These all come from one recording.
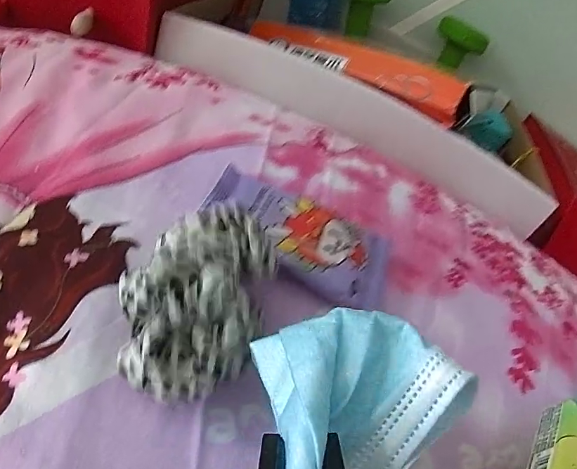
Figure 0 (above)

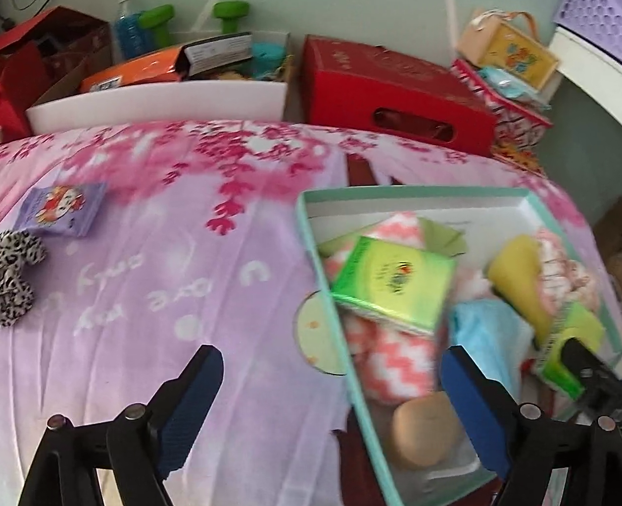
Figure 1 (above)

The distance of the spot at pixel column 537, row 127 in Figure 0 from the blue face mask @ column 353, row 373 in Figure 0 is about 23.5 inches.
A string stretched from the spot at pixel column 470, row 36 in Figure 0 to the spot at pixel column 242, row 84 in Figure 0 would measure 13.6 inches.
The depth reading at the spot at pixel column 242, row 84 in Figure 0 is 14.8 inches.
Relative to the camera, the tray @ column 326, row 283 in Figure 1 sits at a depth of 7.3 inches.
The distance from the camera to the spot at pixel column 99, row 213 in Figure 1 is 8.7 inches.
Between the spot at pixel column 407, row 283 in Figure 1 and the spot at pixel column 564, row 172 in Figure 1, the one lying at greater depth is the spot at pixel column 564, row 172 in Figure 1.
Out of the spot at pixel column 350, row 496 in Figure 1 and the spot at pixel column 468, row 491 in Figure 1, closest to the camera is the spot at pixel column 468, row 491 in Figure 1.
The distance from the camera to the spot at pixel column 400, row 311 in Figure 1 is 6.1 inches.
